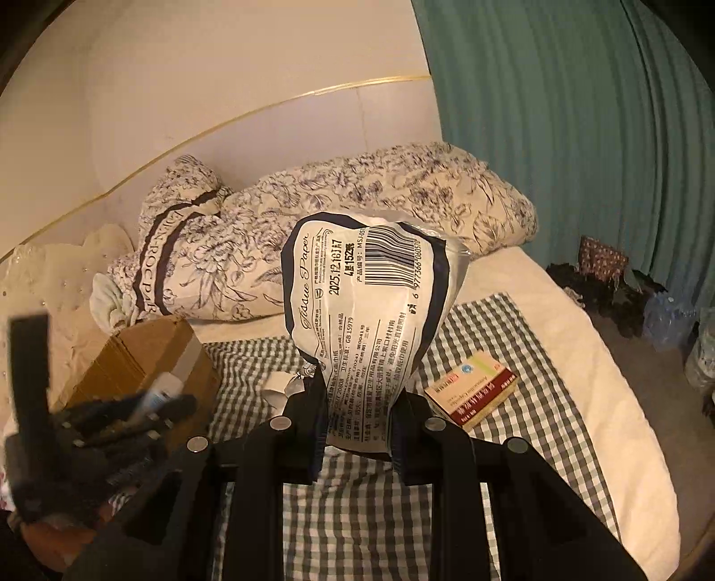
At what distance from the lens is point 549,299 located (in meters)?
0.432

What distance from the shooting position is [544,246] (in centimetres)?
132.4

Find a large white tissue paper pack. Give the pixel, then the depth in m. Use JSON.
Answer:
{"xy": [371, 322], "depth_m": 0.093}

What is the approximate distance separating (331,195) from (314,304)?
2.257ft

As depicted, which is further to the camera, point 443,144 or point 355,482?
point 443,144

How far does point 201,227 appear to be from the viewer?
0.640 meters

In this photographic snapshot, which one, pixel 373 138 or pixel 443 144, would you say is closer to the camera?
pixel 443 144

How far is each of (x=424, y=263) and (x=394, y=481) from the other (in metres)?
0.272

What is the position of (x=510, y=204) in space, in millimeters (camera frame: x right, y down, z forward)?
(395, -248, 602)

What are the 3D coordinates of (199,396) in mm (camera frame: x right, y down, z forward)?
(-249, 152, 367)

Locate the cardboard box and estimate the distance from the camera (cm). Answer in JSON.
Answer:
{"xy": [147, 357], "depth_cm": 43.0}

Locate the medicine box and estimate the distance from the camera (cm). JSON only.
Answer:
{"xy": [471, 386], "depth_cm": 30.8}

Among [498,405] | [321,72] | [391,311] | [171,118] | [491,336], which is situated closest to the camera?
[391,311]

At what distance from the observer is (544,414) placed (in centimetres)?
26.0

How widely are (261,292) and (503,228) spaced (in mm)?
578

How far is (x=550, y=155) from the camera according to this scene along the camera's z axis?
1017 millimetres

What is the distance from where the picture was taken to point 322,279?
97mm

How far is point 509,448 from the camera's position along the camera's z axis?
0.207 feet

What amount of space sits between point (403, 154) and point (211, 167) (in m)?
0.984

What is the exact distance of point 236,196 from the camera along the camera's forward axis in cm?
86.3
